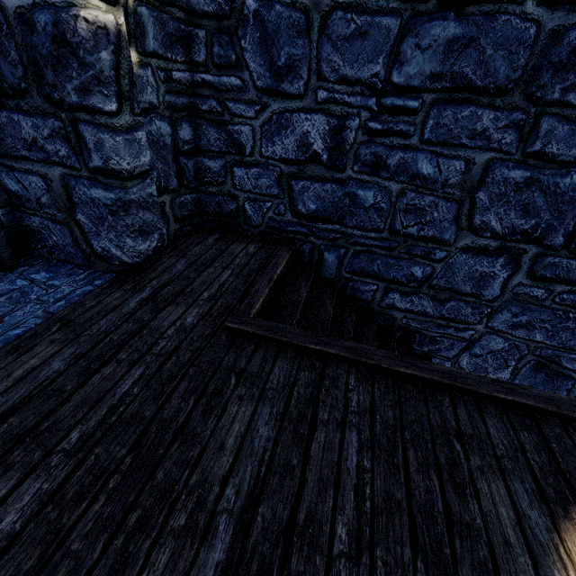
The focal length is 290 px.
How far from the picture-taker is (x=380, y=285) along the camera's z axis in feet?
13.3

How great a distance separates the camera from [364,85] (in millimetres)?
2971

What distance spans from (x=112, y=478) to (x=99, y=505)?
0.12m

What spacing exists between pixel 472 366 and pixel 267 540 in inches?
165

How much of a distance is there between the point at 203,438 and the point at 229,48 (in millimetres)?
3745

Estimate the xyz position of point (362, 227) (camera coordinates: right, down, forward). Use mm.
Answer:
(956, -782, 3707)

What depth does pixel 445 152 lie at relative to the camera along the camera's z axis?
3082 mm

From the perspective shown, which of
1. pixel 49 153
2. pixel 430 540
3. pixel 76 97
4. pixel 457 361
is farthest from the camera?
pixel 457 361

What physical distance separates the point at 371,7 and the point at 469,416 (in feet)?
11.8

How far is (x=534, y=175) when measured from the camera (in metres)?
2.99

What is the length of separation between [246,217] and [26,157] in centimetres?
229

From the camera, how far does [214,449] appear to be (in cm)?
163

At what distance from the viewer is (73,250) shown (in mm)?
2953

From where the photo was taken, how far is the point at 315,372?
2176mm

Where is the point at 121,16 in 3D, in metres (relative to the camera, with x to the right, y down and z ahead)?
(-1.21, -1.97, 2.09)

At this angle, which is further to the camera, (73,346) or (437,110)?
(437,110)

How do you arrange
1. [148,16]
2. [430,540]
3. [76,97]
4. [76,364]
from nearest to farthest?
[430,540] → [76,364] → [76,97] → [148,16]

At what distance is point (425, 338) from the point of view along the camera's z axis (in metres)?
4.31

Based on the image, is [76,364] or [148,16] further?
[148,16]

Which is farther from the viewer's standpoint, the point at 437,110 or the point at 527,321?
the point at 527,321

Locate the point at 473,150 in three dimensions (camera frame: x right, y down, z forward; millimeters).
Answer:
(1945, -1436, 3014)

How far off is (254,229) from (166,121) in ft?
5.28

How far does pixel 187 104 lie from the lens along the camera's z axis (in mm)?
3314
